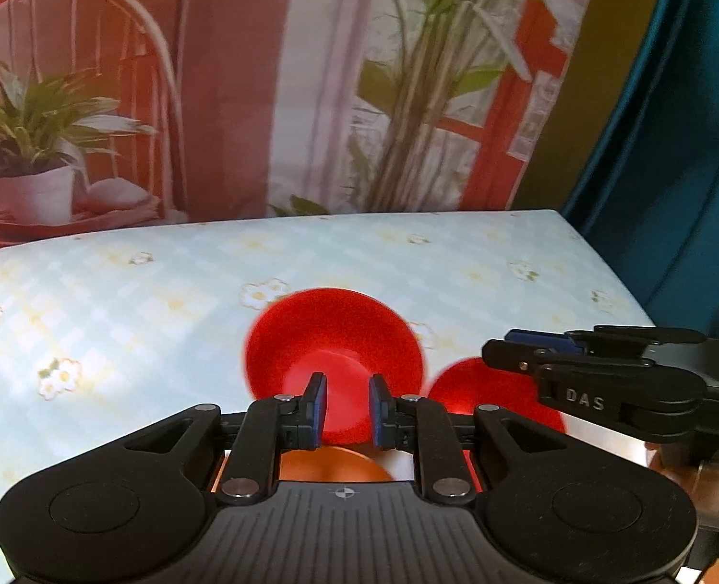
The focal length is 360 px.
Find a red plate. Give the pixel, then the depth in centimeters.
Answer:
(491, 389), 25.6 centimeters

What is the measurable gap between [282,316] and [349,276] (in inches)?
4.83

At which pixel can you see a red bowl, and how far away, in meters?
(333, 336), 0.276 meters

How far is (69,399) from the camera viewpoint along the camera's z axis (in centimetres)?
20.2

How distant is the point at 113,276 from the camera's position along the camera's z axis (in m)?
0.296

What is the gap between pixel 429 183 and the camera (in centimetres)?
50.0

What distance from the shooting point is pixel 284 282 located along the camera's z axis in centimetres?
33.6

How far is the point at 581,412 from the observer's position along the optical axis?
13.7 centimetres

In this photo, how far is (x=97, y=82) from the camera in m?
0.264

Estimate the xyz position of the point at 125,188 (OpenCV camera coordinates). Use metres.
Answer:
(-0.300, -0.135, 0.377)

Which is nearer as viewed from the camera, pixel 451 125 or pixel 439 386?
pixel 439 386

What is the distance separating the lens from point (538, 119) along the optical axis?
0.455m

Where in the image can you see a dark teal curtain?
(664, 140)

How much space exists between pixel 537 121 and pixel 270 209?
0.425m

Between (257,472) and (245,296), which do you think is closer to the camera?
(257,472)

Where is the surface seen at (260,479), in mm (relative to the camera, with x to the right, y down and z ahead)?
(-19, 37, 62)

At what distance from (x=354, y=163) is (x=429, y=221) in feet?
0.412

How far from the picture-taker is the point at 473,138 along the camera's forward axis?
45.8 cm

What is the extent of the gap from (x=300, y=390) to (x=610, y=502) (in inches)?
9.06

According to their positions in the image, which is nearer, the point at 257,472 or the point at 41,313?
the point at 257,472
